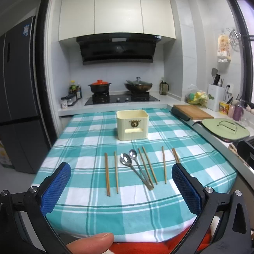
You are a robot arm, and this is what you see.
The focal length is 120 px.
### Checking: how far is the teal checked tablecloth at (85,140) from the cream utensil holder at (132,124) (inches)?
10.6 in

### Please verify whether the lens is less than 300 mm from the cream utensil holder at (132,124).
Nope

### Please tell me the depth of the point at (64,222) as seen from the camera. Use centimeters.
22.0 cm

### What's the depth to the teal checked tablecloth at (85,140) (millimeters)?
638 mm

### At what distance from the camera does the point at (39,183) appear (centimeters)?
33.1 cm

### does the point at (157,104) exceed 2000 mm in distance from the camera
Nope

